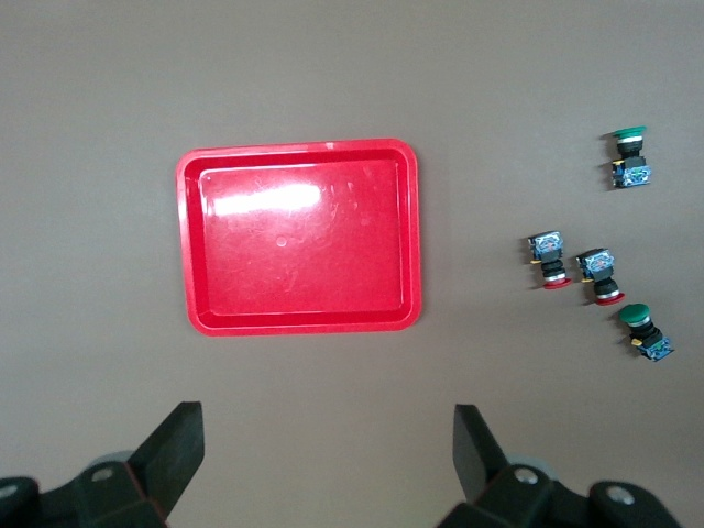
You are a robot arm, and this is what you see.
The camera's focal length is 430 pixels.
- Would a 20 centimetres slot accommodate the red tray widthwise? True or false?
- false
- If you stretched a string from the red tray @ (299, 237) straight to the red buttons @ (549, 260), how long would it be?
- about 35.1 centimetres
